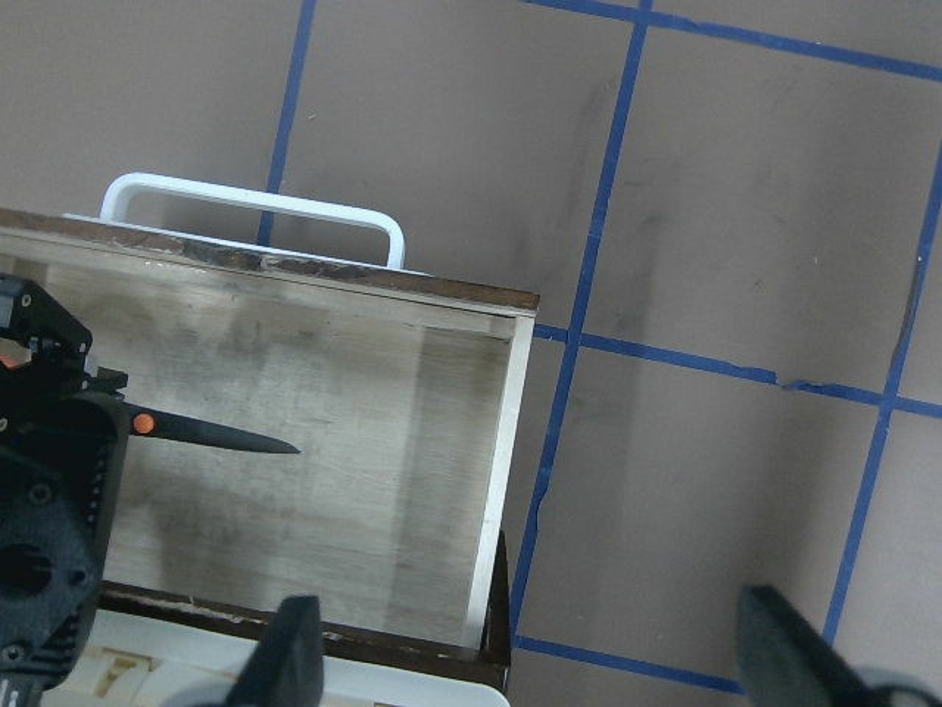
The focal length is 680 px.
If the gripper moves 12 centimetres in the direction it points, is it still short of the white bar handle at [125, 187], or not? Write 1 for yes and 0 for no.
1
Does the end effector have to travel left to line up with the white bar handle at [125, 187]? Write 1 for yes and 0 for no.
1
